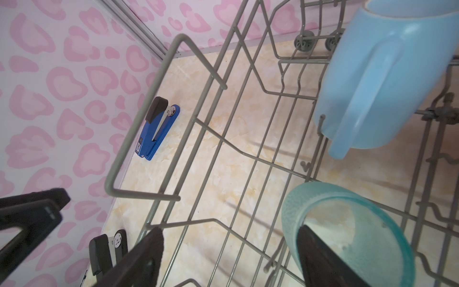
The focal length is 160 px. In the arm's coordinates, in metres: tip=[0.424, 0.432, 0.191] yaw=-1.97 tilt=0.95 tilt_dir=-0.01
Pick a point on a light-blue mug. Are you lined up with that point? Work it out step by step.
Light-blue mug: pixel (394, 52)
Spot straight below the gripper: (281, 222)
Gap right in the picture ≈ 0.112 m
Gap up in the picture ≈ 0.103 m
Picture right, in the arm's axes = (cos(yaw), sin(yaw)) = (cos(-1.97), sin(-1.97)) = (-0.389, -0.921)
Picture up, in the arm's axes = (-sin(yaw), cos(yaw)) = (0.921, -0.389)
Move = gap right × picture right + gap up × picture up = 0.112 × (-0.389, -0.921) + 0.103 × (0.921, -0.389) = (0.051, -0.143) m
New position = tip + move = (0.424, 0.432) + (0.051, -0.143) = (0.475, 0.289) m
Distance to move = √(0.051² + (-0.143)²) = 0.152 m
Lined up (within 0.02 m)? 0.152 ≥ 0.02, so no
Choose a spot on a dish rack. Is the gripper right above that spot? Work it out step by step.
Dish rack: pixel (306, 46)
Spot straight below the gripper: (281, 222)
Gap right in the picture ≈ 0.082 m
Gap up in the picture ≈ 0.269 m
Picture right, in the arm's axes = (cos(yaw), sin(yaw)) = (cos(-1.97), sin(-1.97)) = (-0.389, -0.921)
Picture up, in the arm's axes = (-sin(yaw), cos(yaw)) = (0.921, -0.389)
Move = gap right × picture right + gap up × picture up = 0.082 × (-0.389, -0.921) + 0.269 × (0.921, -0.389) = (0.216, -0.180) m
New position = tip + move = (0.424, 0.432) + (0.216, -0.180) = (0.640, 0.252) m
Distance to move = √(0.216² + (-0.180)²) = 0.281 m
Lined up (within 0.02 m)? 0.281 ≥ 0.02, so no
